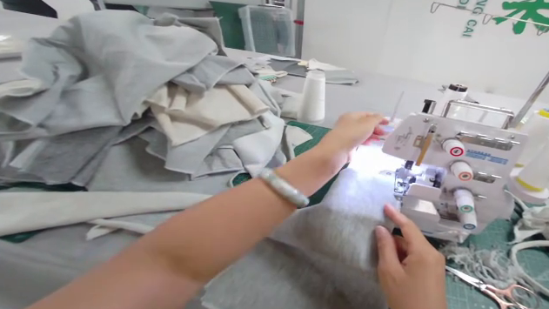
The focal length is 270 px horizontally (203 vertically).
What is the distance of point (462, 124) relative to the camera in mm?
267

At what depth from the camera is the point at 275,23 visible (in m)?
2.745

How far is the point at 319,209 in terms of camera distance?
337 mm

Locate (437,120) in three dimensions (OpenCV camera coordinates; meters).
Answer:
(0.190, -0.050, 0.281)

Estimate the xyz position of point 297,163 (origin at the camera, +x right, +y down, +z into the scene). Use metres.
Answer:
(0.026, 0.013, 0.311)

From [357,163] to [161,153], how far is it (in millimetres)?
322

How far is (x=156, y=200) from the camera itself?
0.475m

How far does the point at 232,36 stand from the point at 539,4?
295.5 cm

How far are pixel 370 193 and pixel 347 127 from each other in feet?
0.397

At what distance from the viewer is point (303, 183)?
31.3 cm

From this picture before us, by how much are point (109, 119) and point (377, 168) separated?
1.286ft

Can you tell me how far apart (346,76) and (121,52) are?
864 mm

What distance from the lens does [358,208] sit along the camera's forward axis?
323mm

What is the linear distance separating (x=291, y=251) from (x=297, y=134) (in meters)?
0.338

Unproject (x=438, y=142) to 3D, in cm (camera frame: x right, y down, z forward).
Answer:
(19.5, -1.7, 28.9)

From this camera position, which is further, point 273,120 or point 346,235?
point 273,120

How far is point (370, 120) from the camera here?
328 millimetres

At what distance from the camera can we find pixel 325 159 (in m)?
0.306

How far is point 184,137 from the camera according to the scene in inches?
19.32
